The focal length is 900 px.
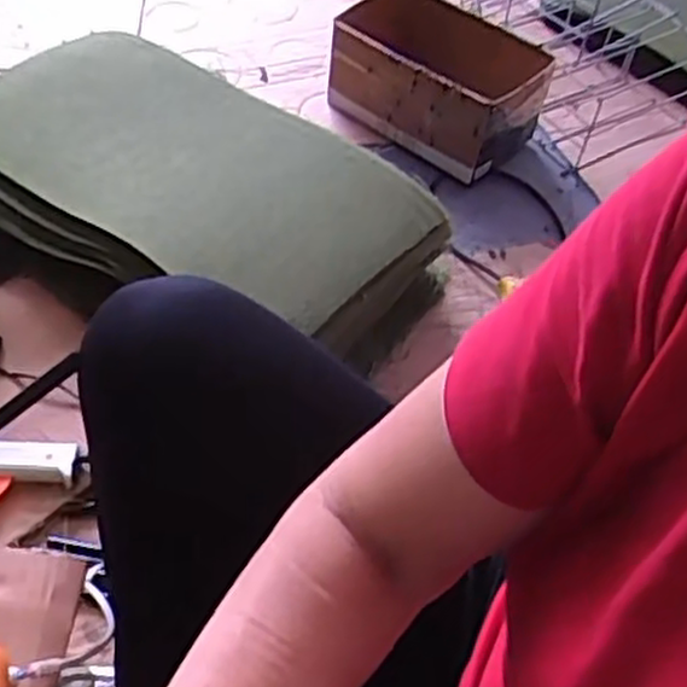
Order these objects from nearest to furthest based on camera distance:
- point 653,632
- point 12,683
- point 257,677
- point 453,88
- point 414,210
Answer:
1. point 653,632
2. point 257,677
3. point 12,683
4. point 414,210
5. point 453,88

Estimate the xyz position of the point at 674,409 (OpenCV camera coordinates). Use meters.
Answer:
(0.106, 0.021, 0.294)

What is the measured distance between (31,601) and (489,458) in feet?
1.049

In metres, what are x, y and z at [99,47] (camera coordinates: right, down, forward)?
(-0.337, -0.409, 1.229)

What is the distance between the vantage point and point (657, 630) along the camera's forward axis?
300mm

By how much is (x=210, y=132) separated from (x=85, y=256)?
0.229m

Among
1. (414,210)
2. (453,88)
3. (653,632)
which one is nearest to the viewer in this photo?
(653,632)

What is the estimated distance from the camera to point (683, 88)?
142.3cm

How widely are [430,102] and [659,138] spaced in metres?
0.404

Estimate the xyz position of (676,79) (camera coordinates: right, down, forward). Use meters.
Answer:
(0.512, -0.407, 1.405)

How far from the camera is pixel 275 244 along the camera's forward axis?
38.92 inches

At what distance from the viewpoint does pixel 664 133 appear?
4.713ft

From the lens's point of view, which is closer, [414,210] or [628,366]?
[628,366]

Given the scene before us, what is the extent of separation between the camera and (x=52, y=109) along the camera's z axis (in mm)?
1098

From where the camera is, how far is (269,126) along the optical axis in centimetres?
111.7

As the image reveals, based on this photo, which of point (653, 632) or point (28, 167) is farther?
point (28, 167)

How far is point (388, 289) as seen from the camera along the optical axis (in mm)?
1045

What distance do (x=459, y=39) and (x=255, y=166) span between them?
0.409 metres

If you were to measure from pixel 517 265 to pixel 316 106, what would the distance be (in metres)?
0.427

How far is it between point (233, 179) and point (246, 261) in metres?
0.126

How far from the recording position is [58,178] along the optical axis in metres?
1.010

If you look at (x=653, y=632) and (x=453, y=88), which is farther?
(x=453, y=88)

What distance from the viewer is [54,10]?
1.470 m
